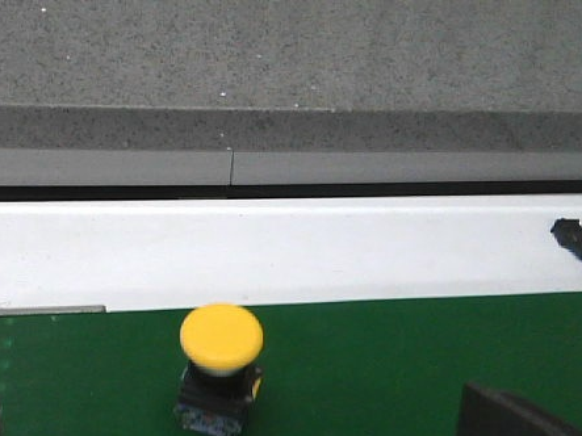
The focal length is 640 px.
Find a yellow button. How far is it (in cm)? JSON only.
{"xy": [220, 334], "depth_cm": 30.0}
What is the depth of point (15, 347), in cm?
37.2
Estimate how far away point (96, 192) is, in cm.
56.4
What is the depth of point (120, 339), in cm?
38.1
